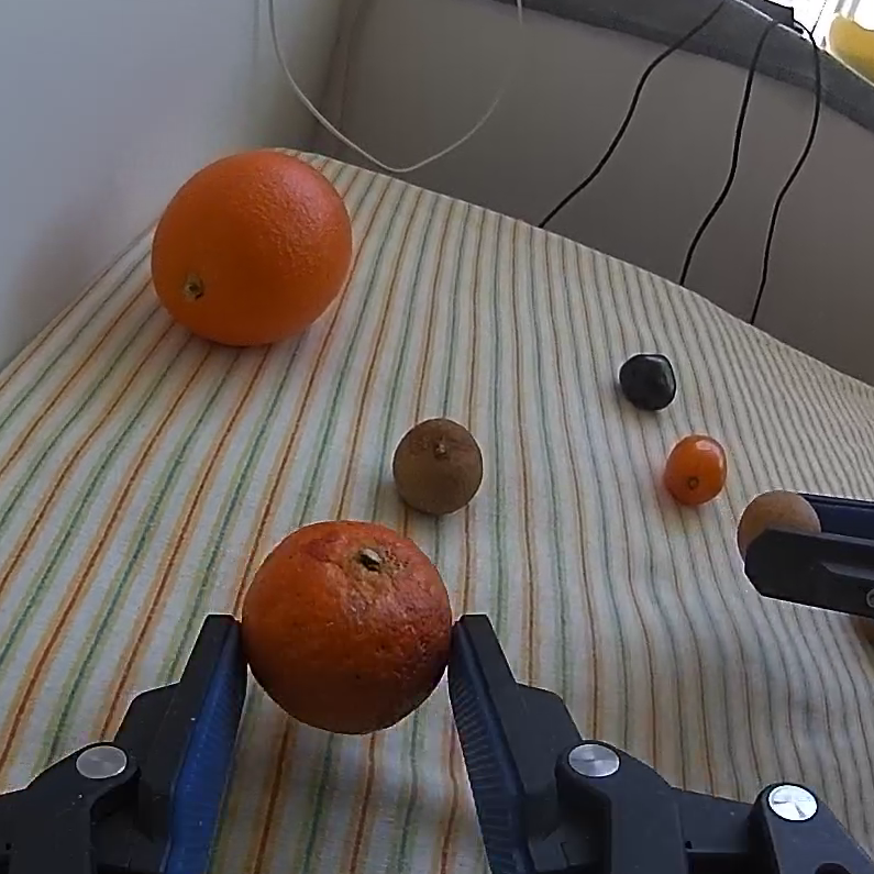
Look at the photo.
Is the small orange fruit @ (253, 246)'s center x pixel coordinate less than the brown fruit @ (437, 465)'s? Yes.
Gust hitting the small orange fruit @ (253, 246) on its centre-facing side: would it move right or left in the photo? Left.
In a smallest-to-largest lineup, would putting the brown fruit @ (437, 465) after the small orange fruit @ (253, 246) be a mistake? Yes.
If you rescaled a life-size picture of the small orange fruit @ (253, 246) to the real size of the brown fruit @ (437, 465), would it get bigger? No.
